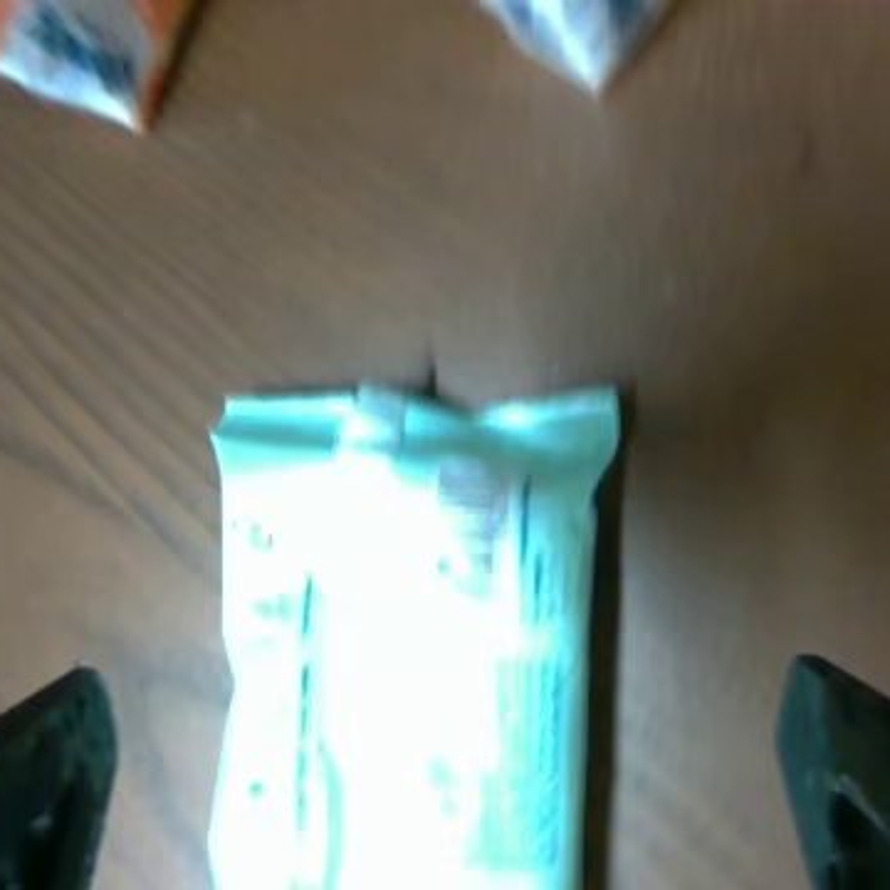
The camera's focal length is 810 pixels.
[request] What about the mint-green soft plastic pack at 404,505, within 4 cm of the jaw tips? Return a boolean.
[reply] False
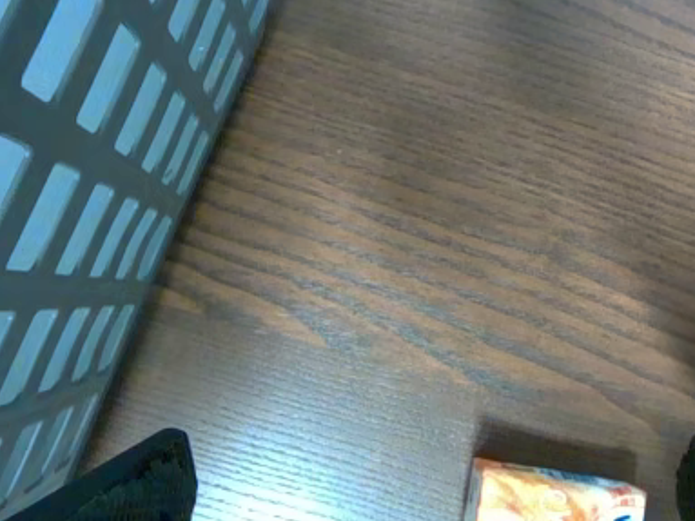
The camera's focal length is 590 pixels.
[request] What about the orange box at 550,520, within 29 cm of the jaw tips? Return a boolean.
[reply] True
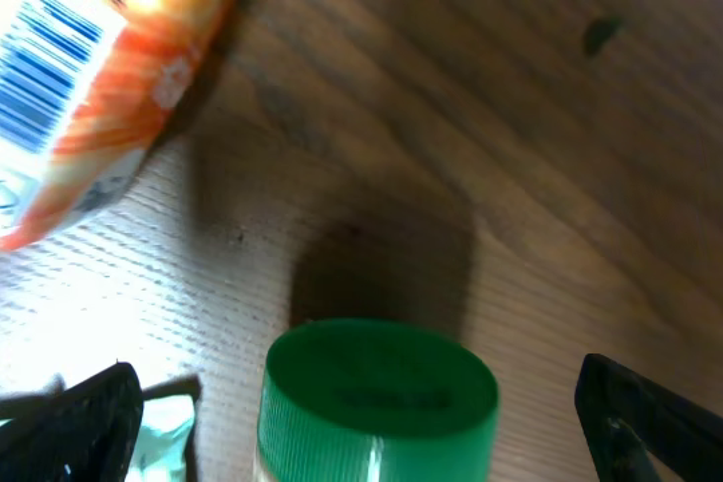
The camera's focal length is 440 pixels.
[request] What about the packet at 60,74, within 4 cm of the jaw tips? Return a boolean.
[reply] False
